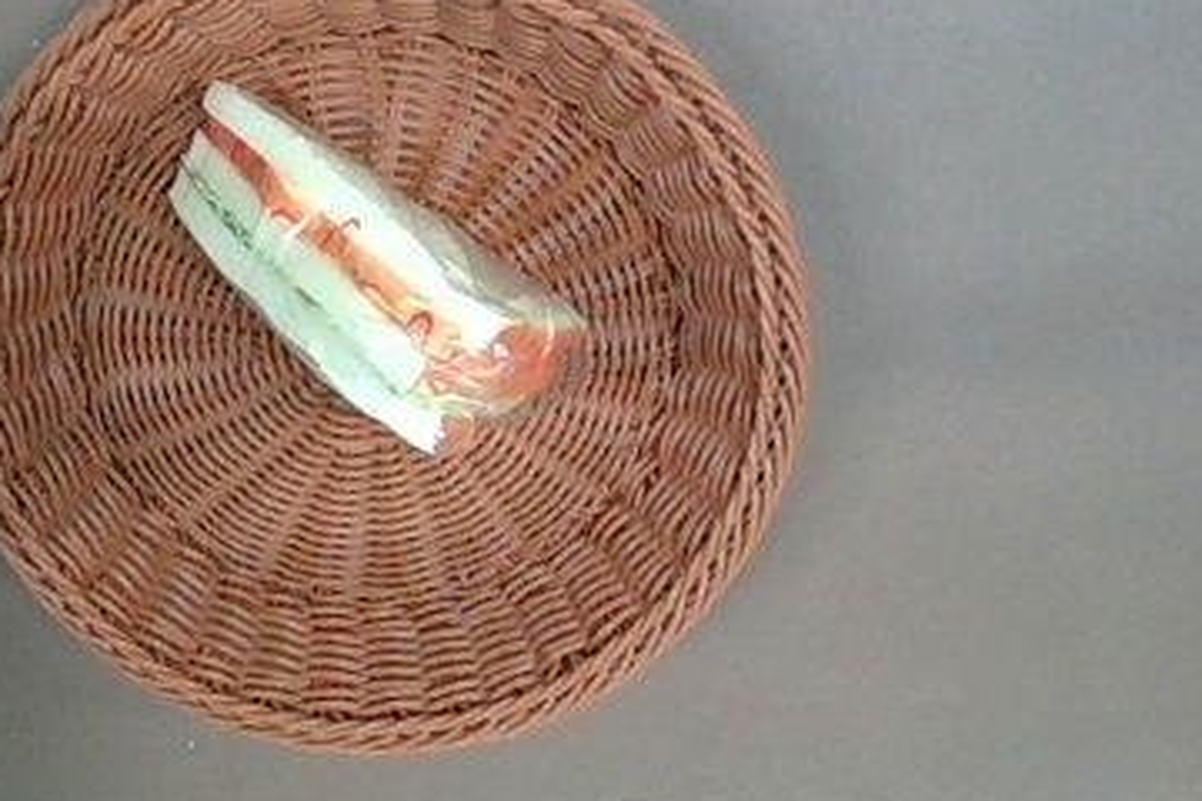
Sharing only one half of the picture, right or left, which half would mostly show the basket located at (x=75, y=505)?

left

Swinging the camera left or right would put the sandwich farther from the centre of view. Which is it?

right

If the basket located at (x=75, y=505) and the sandwich were moved into a crowded drawer, which would need the smaller clear patch, the sandwich or the basket located at (x=75, y=505)?

the sandwich

